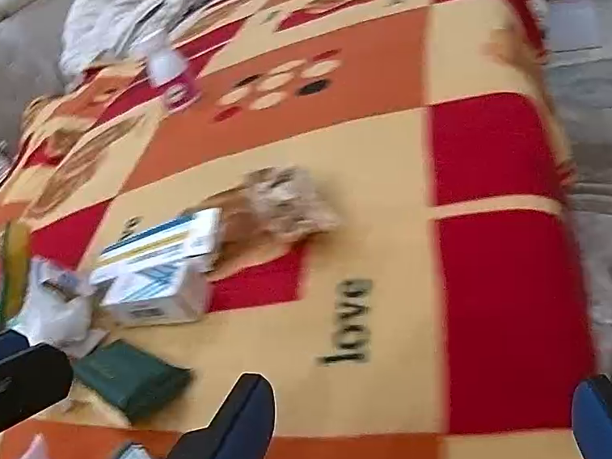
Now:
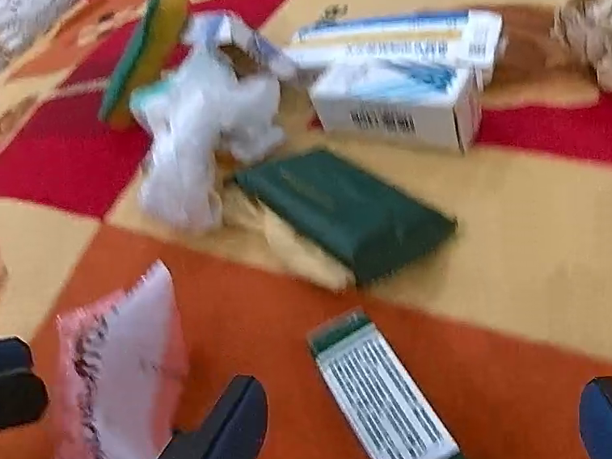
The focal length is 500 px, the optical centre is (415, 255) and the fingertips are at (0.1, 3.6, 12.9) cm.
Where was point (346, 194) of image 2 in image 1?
[123, 369]
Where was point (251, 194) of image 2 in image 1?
[79, 380]
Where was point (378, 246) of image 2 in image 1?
[139, 397]
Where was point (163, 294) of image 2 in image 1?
[41, 452]
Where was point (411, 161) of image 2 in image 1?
[170, 333]
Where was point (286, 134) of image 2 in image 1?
[104, 331]
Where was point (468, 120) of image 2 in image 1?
[197, 296]
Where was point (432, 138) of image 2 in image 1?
[174, 317]
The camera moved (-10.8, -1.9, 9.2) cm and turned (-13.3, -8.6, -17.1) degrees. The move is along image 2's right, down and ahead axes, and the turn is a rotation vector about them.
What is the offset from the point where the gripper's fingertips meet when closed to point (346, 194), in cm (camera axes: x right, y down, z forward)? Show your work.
Match in image 1: (123, 369)
Lens distortion: too large to triangulate
Depth by eye ~ 18.3 cm
Right of the camera = (x - centre x) * depth / focal length = (346 - 415) * 18.3 / 500 = -2.5 cm
Down from the camera = (y - centre y) * depth / focal length = (194 - 255) * 18.3 / 500 = -2.2 cm
Offset = (right, down, depth) - fingertips = (-2.5, -2.2, 18.3) - (0.1, 3.6, 12.9) = (-2.6, -5.8, 5.4) cm
Between the fingers? no
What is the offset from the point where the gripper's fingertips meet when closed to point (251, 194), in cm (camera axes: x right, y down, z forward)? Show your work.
Match in image 1: (79, 380)
Lens distortion: too large to triangulate
Depth by eye ~ 19.7 cm
Right of the camera ~ -6.7 cm
Down from the camera ~ -2.5 cm
Offset = (right, down, depth) - fingertips = (-6.7, -2.5, 19.7) - (0.1, 3.6, 12.9) = (-6.8, -6.1, 6.8) cm
Between the fingers? no
